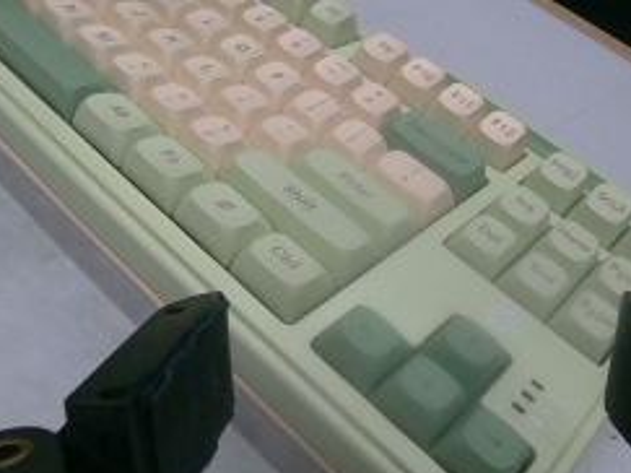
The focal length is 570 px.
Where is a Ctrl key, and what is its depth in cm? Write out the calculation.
Position in the image: (279, 271)
Opposite edges: (252, 244), (313, 305)
Size in the image = sqrt((313 - 252)^2 + (305 - 244)^2) = 86 px
Actual size ≈ 2.2 cm
Distance from the camera = focal length * actual size / size in the image = 570 * 2.2 / 86 = 14.6 cm
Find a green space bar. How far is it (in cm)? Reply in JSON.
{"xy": [19, 37], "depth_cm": 17.3}
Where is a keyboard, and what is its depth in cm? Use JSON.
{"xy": [297, 172], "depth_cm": 17.1}
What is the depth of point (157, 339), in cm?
8.1
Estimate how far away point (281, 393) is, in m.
0.136
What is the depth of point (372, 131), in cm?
18.7
